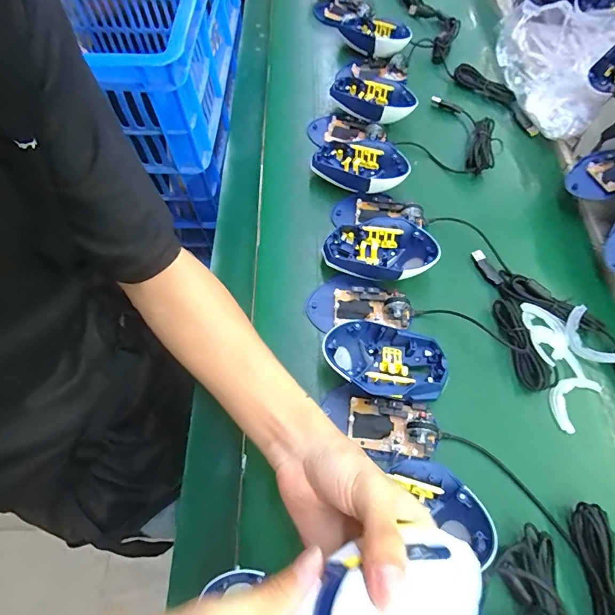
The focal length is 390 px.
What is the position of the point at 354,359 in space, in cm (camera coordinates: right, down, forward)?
(4.8, 5.2, 38.9)

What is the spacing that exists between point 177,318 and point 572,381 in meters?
0.382

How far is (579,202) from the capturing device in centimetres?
48.9

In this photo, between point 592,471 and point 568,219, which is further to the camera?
point 568,219

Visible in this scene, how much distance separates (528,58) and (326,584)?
2.524 feet

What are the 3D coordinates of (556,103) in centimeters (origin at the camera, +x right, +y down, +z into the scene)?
(33.2, -27.3, 51.7)

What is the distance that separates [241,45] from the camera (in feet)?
2.104

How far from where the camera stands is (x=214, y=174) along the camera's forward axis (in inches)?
23.49

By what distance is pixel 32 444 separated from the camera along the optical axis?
0.318 m

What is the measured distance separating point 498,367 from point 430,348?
3.02 inches

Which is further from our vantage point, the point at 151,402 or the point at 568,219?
the point at 568,219

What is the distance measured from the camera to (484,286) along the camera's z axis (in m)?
0.440

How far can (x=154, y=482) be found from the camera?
0.402 metres

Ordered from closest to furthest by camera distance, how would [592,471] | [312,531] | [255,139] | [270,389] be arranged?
[312,531] < [270,389] < [592,471] < [255,139]

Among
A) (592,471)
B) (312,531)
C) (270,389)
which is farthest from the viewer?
(592,471)

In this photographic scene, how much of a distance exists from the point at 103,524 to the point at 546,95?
74.7 cm

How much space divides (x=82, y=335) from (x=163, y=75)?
28.6 cm

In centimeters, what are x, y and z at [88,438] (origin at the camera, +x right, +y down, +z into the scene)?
(-21.0, 12.5, 37.1)

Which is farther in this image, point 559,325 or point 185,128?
point 185,128

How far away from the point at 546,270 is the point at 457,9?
558 mm

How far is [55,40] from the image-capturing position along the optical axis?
0.227 meters

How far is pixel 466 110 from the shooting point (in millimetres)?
563

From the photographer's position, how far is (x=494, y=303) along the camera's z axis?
0.418m
